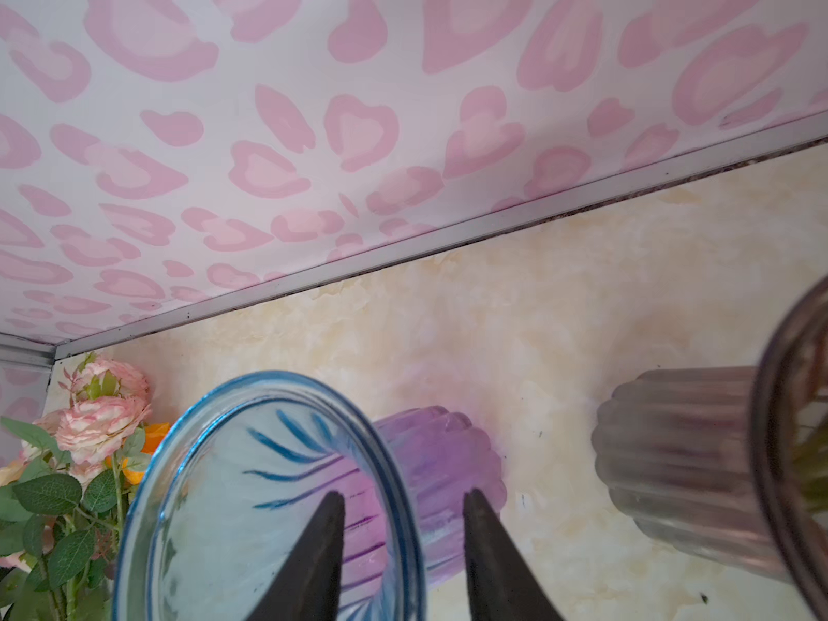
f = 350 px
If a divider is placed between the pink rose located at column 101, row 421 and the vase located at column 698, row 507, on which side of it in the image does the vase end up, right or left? right
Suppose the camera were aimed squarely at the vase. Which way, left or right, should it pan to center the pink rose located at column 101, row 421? left
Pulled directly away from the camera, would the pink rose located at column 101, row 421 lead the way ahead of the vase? yes
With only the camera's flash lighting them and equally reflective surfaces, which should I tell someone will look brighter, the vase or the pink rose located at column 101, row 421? the vase
